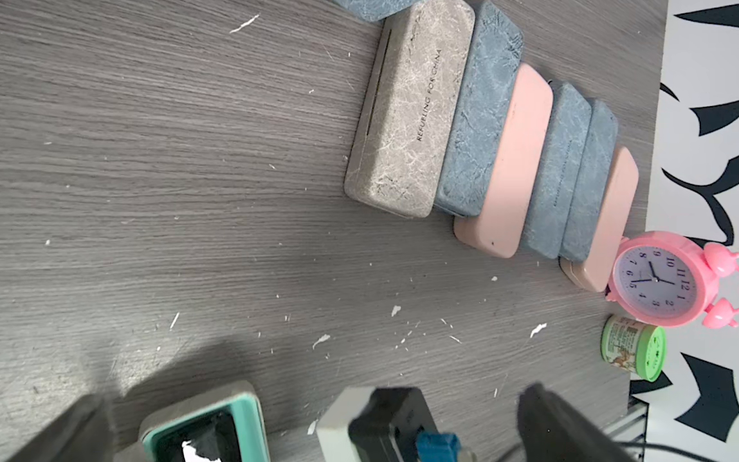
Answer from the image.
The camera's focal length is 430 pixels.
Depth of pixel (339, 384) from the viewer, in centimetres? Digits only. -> 34.4
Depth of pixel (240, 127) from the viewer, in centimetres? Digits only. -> 25.5
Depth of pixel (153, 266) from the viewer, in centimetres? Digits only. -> 23.4
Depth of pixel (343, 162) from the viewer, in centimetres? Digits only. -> 31.3
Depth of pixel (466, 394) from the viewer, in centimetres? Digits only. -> 45.8
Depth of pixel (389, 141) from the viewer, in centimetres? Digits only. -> 29.5
